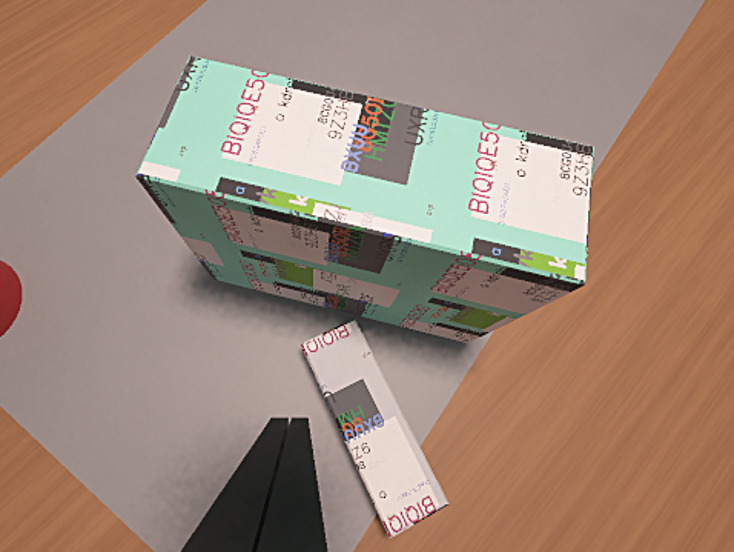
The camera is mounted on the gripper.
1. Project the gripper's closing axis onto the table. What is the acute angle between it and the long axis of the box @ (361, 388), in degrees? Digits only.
64
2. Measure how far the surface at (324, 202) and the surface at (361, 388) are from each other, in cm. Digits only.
9
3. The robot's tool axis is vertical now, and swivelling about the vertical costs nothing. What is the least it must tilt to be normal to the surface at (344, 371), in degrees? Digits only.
0
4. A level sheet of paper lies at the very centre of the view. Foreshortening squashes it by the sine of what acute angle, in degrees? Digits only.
71
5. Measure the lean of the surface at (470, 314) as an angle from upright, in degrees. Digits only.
0
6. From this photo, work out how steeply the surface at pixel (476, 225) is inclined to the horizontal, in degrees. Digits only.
0
